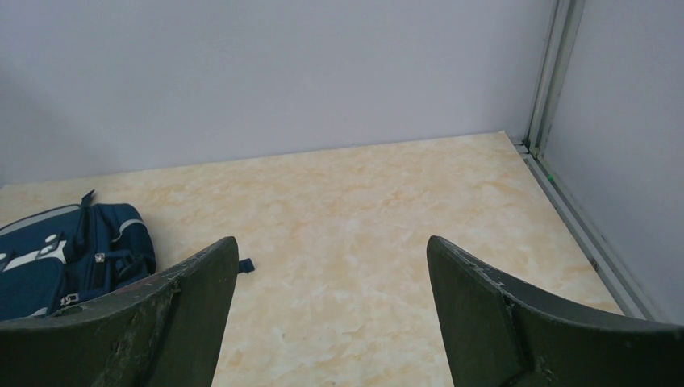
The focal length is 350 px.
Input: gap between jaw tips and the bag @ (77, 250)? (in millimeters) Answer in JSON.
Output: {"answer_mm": 449}
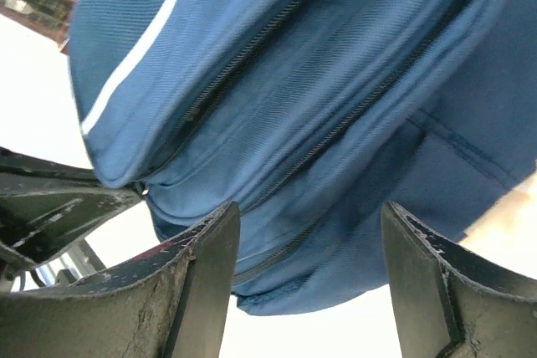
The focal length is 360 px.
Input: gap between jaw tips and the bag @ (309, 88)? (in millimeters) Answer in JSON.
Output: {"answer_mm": 50}
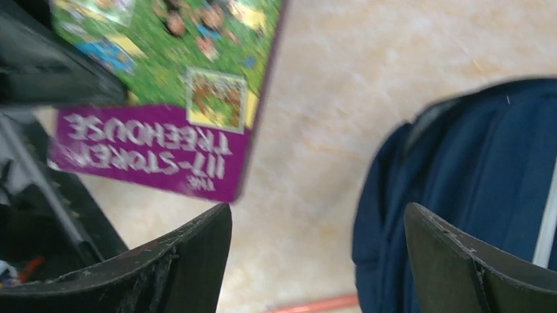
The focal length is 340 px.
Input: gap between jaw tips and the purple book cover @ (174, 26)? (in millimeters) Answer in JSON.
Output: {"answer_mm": 146}
